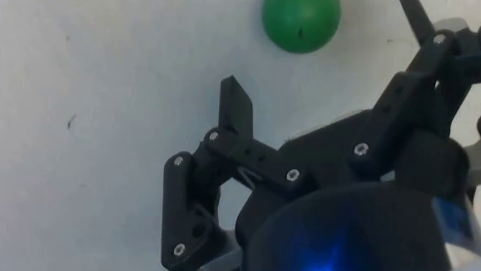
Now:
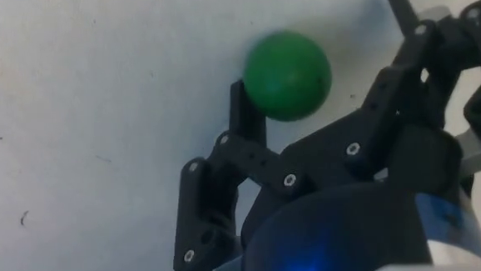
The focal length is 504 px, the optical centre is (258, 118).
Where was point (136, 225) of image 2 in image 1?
[170, 143]
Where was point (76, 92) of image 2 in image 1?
[143, 2]
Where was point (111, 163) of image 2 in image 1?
[160, 77]
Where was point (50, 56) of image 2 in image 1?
out of view
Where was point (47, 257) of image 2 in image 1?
[84, 163]
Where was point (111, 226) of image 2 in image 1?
[148, 140]
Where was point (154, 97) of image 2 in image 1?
[211, 17]
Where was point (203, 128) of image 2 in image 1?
[249, 54]
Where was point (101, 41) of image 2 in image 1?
out of view
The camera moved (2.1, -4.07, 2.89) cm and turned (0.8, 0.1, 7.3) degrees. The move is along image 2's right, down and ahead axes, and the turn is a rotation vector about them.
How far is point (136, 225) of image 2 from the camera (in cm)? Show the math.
In image 1: (170, 143)
Lens distortion: small
Without the rotation = (170, 143) rotated by (-0.8, -0.1, -7.3) degrees = (173, 161)
Disparity in y = 161 − 225 = -64 px
Pixels from centre = 161 − 118 = 43 px
Depth = (focal length × move down − pixels from centre × move ahead) / disparity = (504 × (-4.07) − 43 × 2.89) / (-64) = (-2051.28 − 124.27) / (-64) = -2175.55 / (-64) = 34.0 cm
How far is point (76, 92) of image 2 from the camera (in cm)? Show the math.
In image 1: (143, 2)
Lens distortion: small
Without the rotation = (143, 2) rotated by (-0.8, -0.1, -7.3) degrees = (129, 25)
Disparity in y = 25 − 92 = -67 px
Pixels from centre = 25 − 118 = -93 px
Depth = (focal length × move down − pixels from centre × move ahead) / disparity = (504 × (-4.07) − (-93) × 2.89) / (-67) = (-2051.28 − (-268.77)) / (-67) = -1782.51 / (-67) = 26.6 cm
